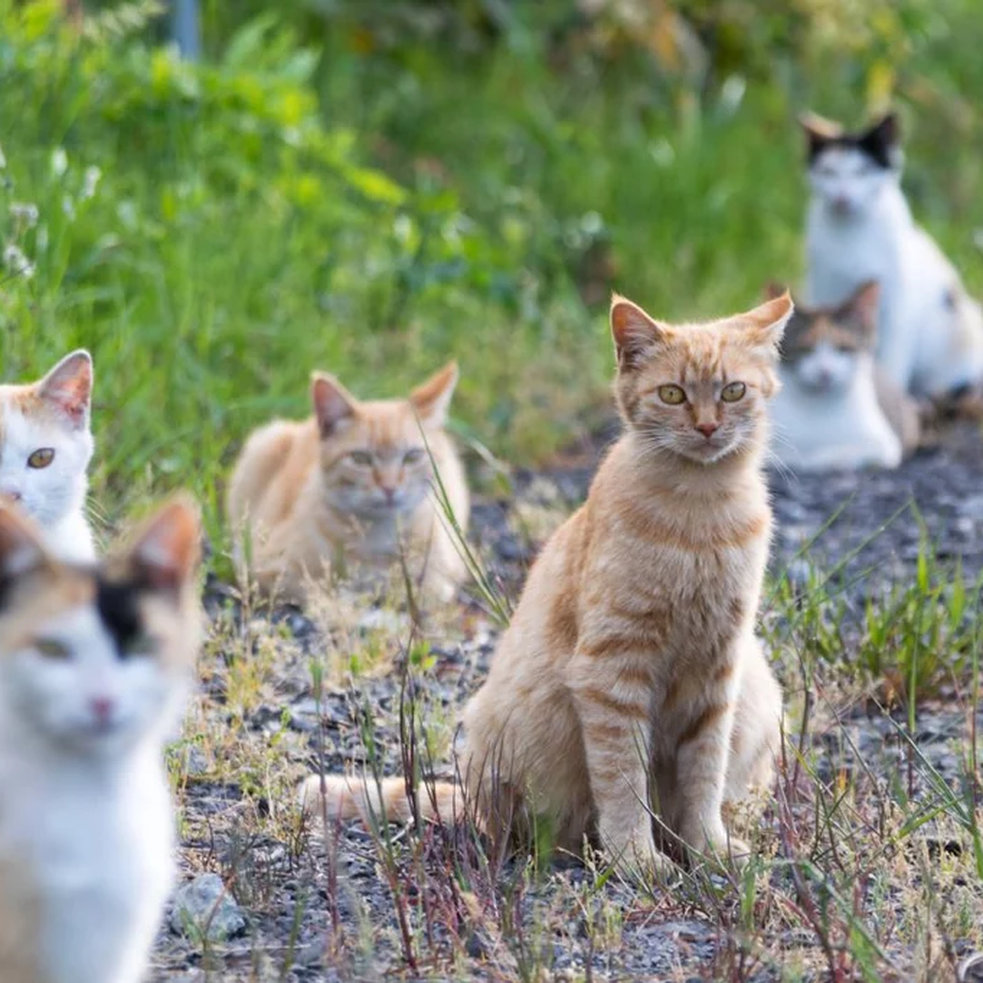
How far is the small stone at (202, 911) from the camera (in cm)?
564.8
